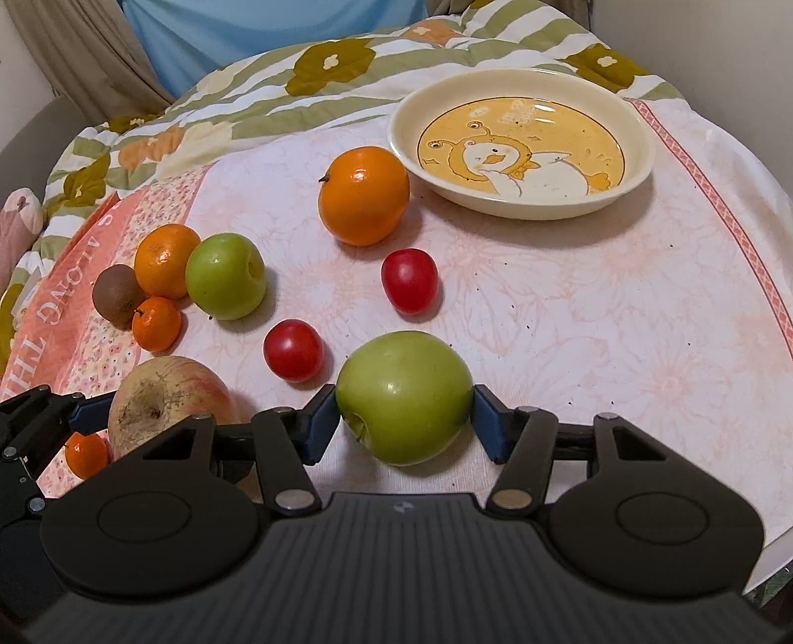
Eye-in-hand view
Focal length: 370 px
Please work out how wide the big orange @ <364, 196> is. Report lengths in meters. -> 0.059 metres.
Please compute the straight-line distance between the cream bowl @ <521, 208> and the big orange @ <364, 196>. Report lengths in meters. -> 0.087 metres.
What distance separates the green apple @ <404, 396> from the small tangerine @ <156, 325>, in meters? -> 0.189 metres.
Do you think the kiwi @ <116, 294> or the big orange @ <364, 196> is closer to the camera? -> The big orange.
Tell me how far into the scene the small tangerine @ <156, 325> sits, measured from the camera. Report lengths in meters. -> 0.209 metres.
